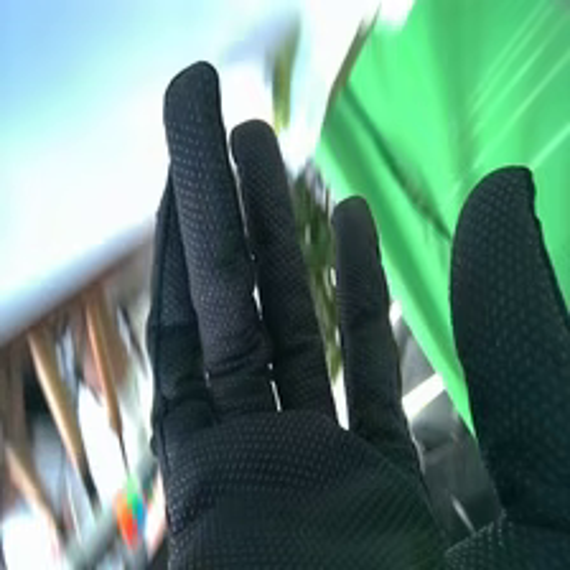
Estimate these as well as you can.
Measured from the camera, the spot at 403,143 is 117 centimetres away.
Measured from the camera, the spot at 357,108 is 123 centimetres away.
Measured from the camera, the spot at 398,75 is 113 centimetres away.
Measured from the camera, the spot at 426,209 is 118 centimetres away.
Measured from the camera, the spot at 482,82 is 101 centimetres away.
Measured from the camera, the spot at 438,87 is 107 centimetres away.
